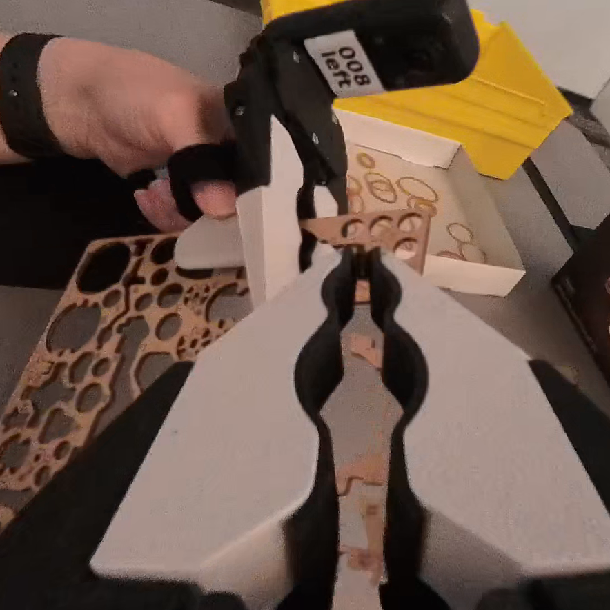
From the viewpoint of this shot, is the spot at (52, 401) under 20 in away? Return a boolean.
true

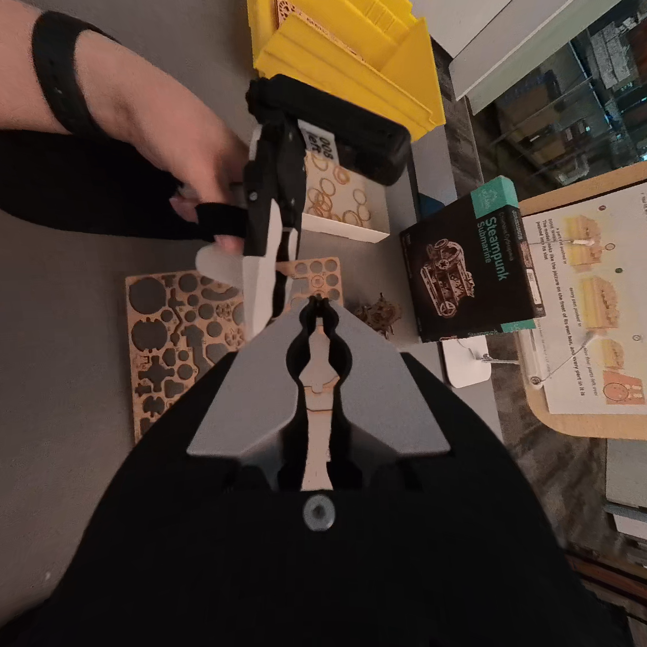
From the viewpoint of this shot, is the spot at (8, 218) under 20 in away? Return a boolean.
true

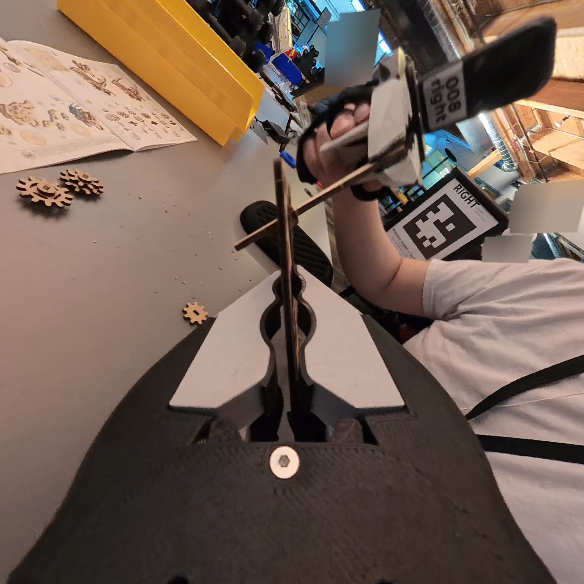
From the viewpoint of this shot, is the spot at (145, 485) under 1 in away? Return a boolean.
false

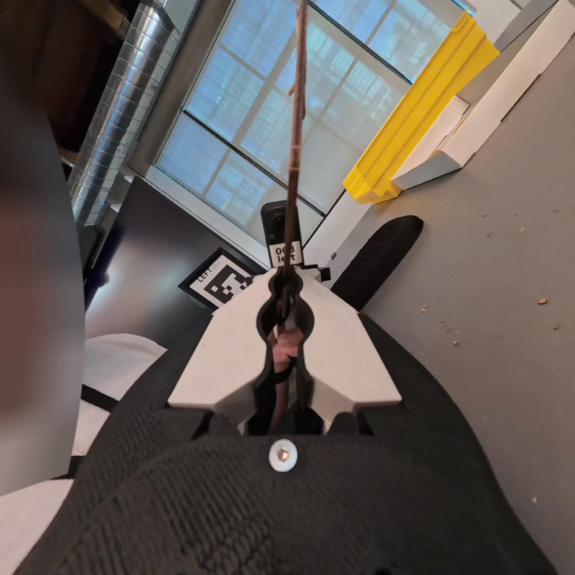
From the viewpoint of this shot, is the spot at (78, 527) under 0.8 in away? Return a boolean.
false

